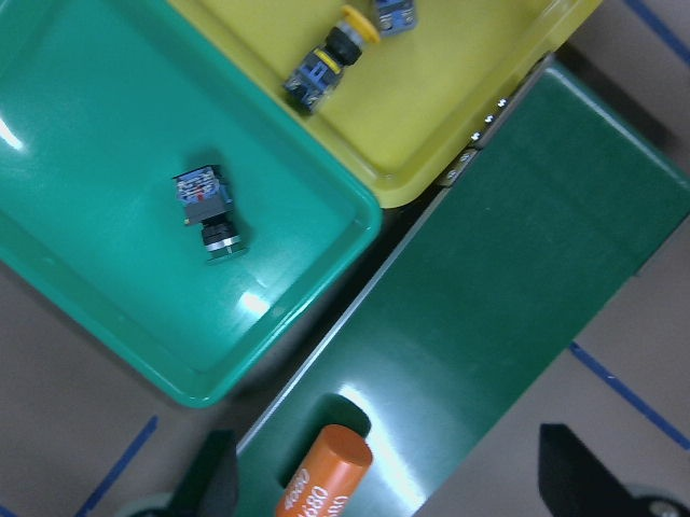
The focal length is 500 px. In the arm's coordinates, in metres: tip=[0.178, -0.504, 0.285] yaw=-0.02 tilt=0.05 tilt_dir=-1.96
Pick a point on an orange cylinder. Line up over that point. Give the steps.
Orange cylinder: at (325, 481)
Where the gripper would land: (369, 287)
Offset right in the image ≈ -0.037 m
Offset up in the image ≈ -0.148 m
Image right, in the arm's axes = (cos(yaw), sin(yaw)) = (cos(-0.02), sin(-0.02)) = (1.000, -0.020)
Image up, in the arm's axes = (-sin(yaw), cos(yaw)) = (0.020, 1.000)
Move = offset right * image right + offset up * image up = -0.037 * (1.000, -0.020) + (-0.148) * (0.020, 1.000) = (-0.040, -0.147) m
Goal = tip + move = (0.178, -0.504) + (-0.040, -0.147) = (0.138, -0.651) m
Length of the move = sqrt((-0.040)^2 + (-0.147)^2) = 0.152 m
Lined up before the move (within 0.02 m)? 0.152 >= 0.02, so no
